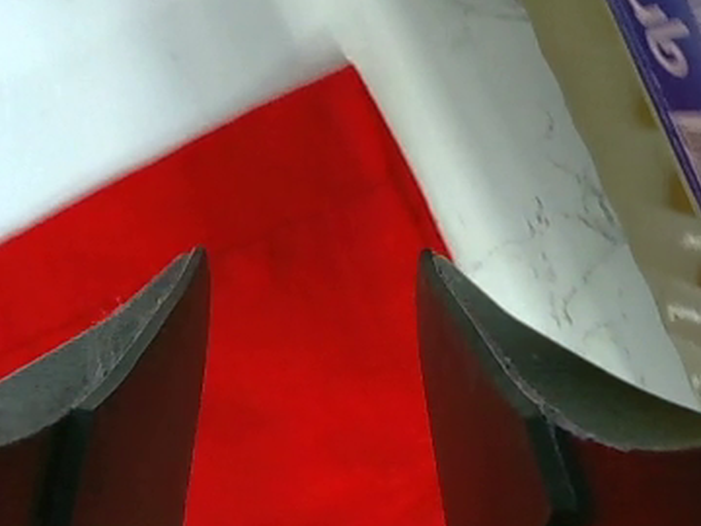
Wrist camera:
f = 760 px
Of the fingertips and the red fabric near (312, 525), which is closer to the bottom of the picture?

the red fabric near (312, 525)

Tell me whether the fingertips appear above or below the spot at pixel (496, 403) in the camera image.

above

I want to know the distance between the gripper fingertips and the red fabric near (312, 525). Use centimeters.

8.2 cm

